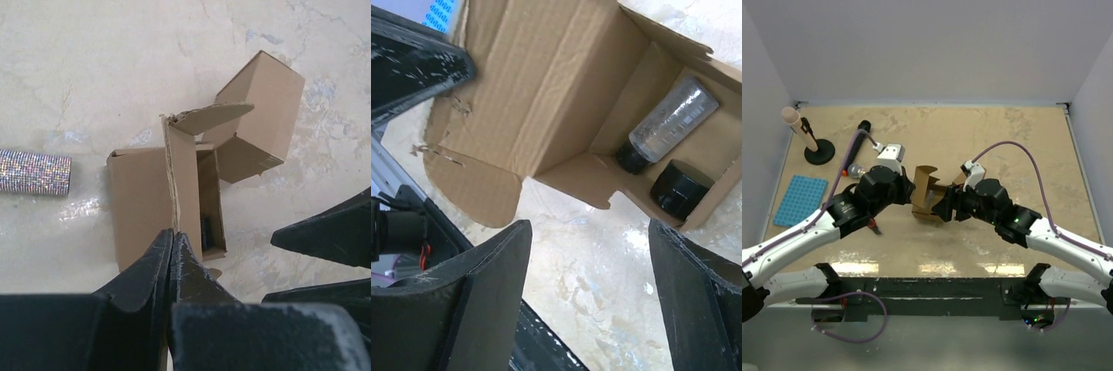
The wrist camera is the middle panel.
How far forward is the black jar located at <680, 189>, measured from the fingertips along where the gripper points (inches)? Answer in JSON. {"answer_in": 2.5}
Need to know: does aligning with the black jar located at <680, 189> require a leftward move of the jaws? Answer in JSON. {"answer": false}
